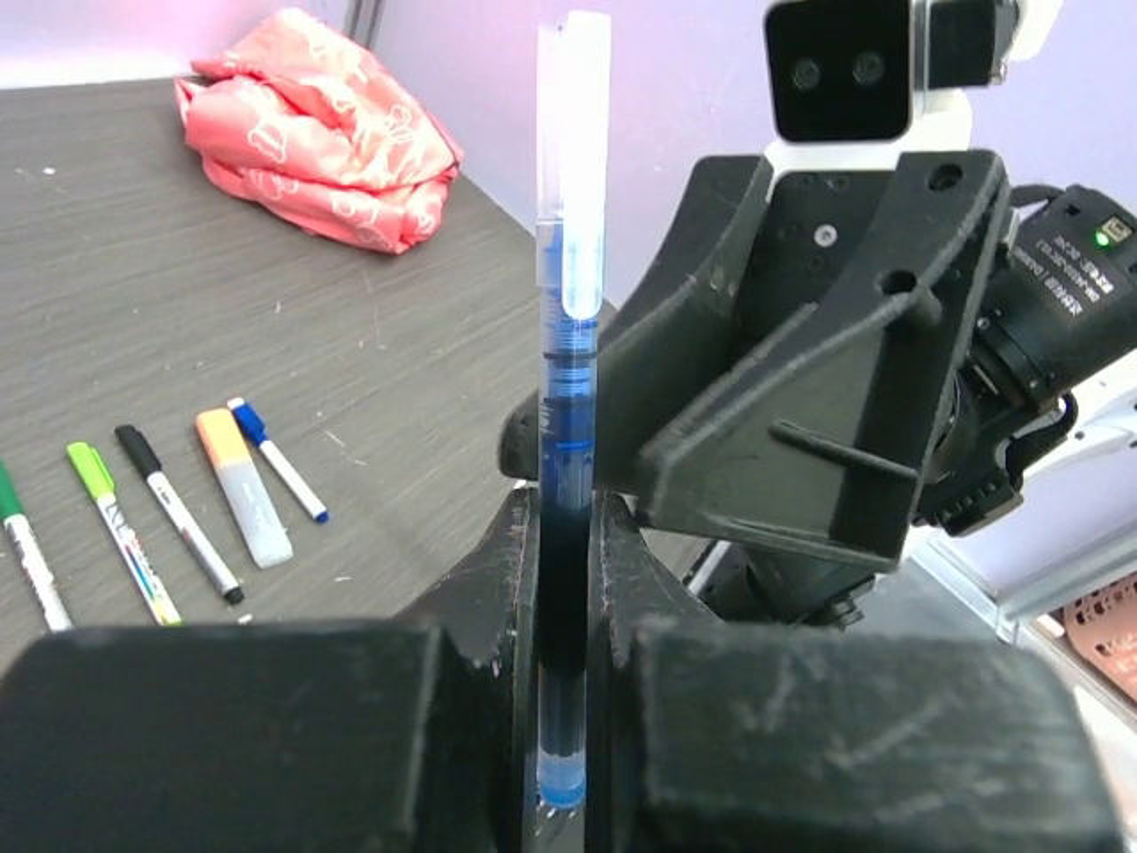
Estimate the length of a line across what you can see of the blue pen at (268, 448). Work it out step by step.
Physical size ≈ 10.8 cm
Endpoints: (233, 400), (322, 522)
Apparent size = √((322 - 233)² + (522 - 400)²) = 151 px
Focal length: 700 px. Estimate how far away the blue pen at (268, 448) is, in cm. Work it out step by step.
Distance from the camera = focal length × physical size / apparent size = 700 × 10.8 / 151 = 50.1 cm
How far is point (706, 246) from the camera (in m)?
0.182
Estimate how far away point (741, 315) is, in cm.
19.5
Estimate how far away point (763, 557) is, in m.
0.472
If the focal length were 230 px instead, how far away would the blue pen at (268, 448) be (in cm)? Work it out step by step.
Distance from the camera = focal length × physical size / apparent size = 230 × 10.8 / 151 = 16.5 cm
